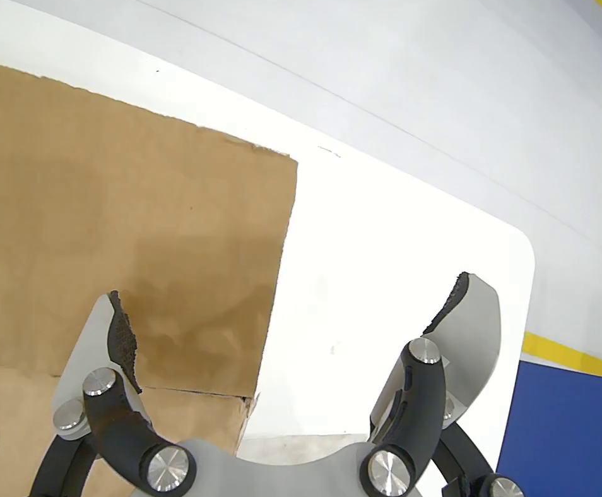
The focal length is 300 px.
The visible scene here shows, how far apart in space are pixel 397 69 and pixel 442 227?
1105 millimetres

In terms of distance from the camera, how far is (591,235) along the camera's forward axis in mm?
1615

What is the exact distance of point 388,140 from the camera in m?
1.191

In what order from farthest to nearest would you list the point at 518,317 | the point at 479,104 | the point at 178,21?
the point at 479,104, the point at 178,21, the point at 518,317

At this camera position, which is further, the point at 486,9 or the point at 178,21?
the point at 486,9

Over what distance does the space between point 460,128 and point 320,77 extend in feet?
2.156

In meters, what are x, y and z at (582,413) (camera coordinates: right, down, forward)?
(0.636, 0.370, 0.645)

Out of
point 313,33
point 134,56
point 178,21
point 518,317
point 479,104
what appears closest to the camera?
point 134,56

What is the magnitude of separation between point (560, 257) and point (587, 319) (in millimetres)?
400

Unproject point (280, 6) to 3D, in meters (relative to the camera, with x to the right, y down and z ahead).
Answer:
(-0.084, -0.860, 1.104)

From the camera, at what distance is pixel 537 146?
4.944 feet

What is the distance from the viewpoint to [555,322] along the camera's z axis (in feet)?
4.818

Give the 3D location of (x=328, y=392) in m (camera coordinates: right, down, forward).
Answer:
(0.025, 0.162, 0.329)

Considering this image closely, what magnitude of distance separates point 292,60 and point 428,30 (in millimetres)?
687

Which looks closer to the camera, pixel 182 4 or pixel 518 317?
pixel 518 317

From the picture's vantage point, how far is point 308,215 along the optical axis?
0.339 m

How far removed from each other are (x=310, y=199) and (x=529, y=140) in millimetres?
1650

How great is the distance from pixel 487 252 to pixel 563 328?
1.547 m

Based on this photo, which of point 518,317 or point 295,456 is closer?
point 295,456

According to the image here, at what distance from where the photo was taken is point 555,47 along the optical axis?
65.07 inches

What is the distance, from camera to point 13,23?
0.844 feet

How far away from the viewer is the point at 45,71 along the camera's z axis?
0.264 meters

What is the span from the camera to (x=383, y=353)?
357 mm
